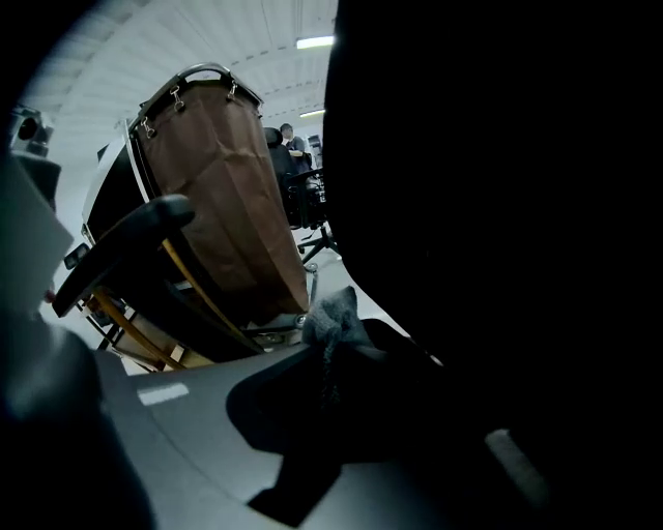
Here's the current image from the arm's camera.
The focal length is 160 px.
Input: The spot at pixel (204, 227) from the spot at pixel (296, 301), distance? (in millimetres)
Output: 436 millimetres
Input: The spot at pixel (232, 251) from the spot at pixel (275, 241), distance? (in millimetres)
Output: 150 millimetres
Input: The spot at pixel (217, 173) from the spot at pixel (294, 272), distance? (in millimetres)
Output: 469 millimetres
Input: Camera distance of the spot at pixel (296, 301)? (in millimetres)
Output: 639 millimetres
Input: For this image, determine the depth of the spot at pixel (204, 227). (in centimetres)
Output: 38.6 centimetres
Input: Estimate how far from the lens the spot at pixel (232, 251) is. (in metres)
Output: 0.459 metres
